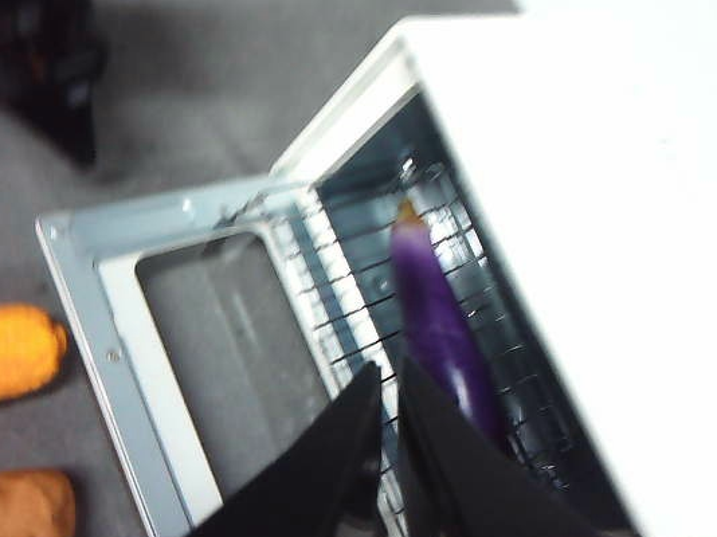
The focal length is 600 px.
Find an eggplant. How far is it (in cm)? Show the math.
Position in the image: (441, 321)
Endpoints: (409, 347), (468, 321)
Size in the image = √((468 − 409)² + (347 − 321)²) = 64 px
Actual size ≈ 4.0 cm
Depth = focal length × actual size / size in the image = 600 × 4.0 / 64 = 37.5 cm
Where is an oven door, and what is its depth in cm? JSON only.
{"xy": [108, 302], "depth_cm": 34.3}
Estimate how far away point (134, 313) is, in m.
0.356
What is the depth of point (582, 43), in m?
0.406
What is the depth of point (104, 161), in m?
0.412
